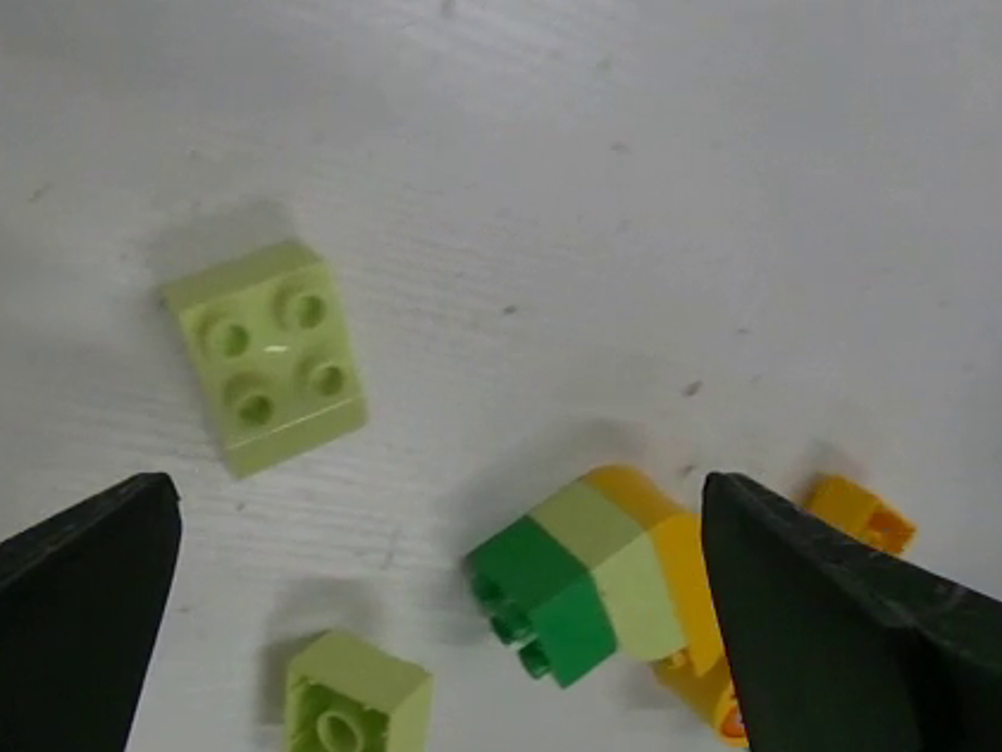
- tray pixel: Not in this picture
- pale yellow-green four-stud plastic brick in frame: Yes
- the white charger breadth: White charger not found
